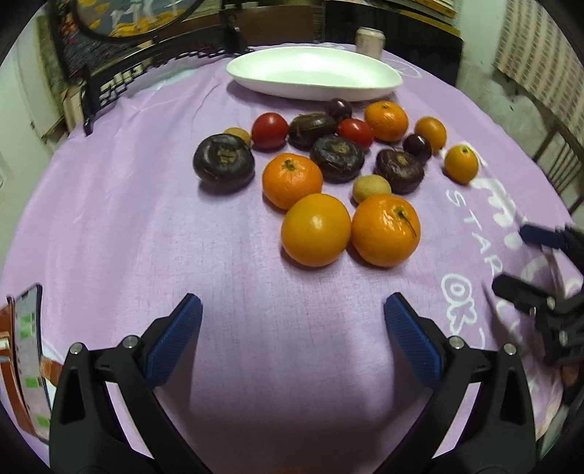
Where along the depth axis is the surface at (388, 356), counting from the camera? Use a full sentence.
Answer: Seen from the camera, the surface at (388, 356) lies at a depth of 9.5 centimetres.
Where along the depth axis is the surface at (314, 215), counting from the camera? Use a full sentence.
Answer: Seen from the camera, the surface at (314, 215) lies at a depth of 10.6 centimetres.
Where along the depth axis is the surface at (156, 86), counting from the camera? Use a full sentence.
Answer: Seen from the camera, the surface at (156, 86) lies at a depth of 34.0 centimetres.
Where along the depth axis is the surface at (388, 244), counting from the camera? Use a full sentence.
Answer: Seen from the camera, the surface at (388, 244) lies at a depth of 10.4 centimetres.
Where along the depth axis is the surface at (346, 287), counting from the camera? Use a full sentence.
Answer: Seen from the camera, the surface at (346, 287) lies at a depth of 11.8 centimetres.
